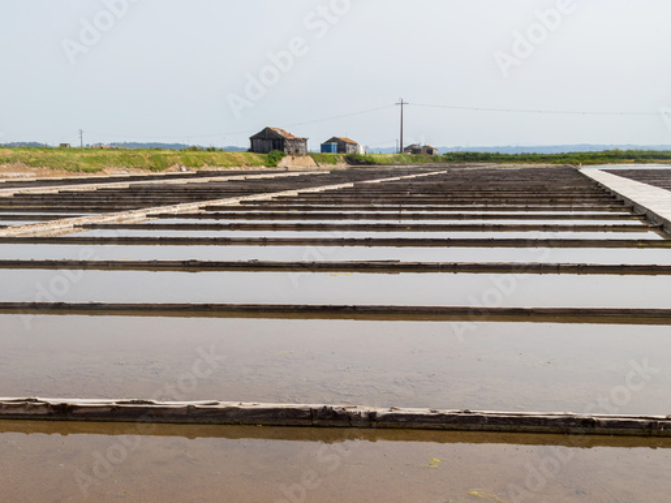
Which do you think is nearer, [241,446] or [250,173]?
[241,446]

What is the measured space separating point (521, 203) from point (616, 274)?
967 cm

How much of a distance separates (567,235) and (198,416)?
876 cm

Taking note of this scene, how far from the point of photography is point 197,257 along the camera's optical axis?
814cm

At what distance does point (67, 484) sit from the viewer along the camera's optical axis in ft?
8.04

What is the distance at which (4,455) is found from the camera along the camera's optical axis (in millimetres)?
2642

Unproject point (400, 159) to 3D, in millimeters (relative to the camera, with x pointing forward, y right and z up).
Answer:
(71837, 5644, 8266)

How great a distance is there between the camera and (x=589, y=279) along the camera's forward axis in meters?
7.32

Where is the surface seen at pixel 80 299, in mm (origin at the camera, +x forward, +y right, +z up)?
(5693, -1930, -362)

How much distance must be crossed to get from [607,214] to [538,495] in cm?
1280

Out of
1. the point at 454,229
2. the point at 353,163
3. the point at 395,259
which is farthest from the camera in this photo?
the point at 353,163

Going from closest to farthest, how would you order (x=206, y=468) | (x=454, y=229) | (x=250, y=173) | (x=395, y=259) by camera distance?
1. (x=206, y=468)
2. (x=395, y=259)
3. (x=454, y=229)
4. (x=250, y=173)

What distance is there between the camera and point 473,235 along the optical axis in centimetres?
1081

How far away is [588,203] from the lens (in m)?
17.0

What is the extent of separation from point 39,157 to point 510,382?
108ft

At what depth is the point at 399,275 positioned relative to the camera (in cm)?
735

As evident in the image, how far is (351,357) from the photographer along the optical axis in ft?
13.8

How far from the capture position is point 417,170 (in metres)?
50.2

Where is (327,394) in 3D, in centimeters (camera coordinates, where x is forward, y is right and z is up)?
(353, -4, -64)

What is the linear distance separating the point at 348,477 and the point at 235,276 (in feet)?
14.8

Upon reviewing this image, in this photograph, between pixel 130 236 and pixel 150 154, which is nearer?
pixel 130 236

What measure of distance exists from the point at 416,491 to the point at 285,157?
53.3 m

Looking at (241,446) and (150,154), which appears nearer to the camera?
(241,446)
